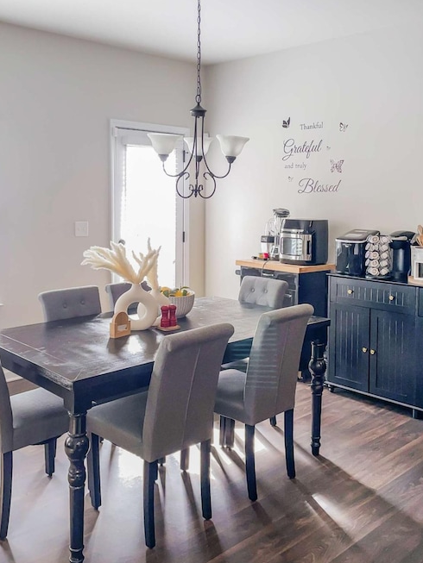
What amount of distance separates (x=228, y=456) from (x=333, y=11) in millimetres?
2993

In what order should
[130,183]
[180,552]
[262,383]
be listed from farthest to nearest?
[130,183] → [262,383] → [180,552]

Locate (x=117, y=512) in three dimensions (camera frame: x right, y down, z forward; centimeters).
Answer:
(-44, 108, 282)

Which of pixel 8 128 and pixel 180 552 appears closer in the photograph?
pixel 180 552

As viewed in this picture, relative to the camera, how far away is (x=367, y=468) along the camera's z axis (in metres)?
3.33

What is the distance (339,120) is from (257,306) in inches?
76.0

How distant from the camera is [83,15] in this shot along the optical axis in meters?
4.23

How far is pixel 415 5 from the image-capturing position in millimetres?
4016

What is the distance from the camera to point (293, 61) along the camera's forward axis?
5.17m

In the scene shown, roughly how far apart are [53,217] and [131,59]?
1.56 metres

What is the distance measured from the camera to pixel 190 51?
5282 millimetres

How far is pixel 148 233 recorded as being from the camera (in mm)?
5560

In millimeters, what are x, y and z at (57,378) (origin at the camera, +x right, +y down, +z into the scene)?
(-610, 383, 2389)

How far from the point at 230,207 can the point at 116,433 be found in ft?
11.6

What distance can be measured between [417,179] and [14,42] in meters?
3.12

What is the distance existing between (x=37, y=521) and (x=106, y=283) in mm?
2792

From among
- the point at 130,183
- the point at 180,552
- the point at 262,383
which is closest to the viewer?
the point at 180,552

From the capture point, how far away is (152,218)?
5.59 m

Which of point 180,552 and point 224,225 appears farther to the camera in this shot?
point 224,225

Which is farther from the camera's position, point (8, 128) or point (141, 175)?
point (141, 175)

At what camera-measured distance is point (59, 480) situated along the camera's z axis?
3121 millimetres

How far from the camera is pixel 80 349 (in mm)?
2780

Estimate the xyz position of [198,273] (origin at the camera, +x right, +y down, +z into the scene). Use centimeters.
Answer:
(-13, -8, 607)
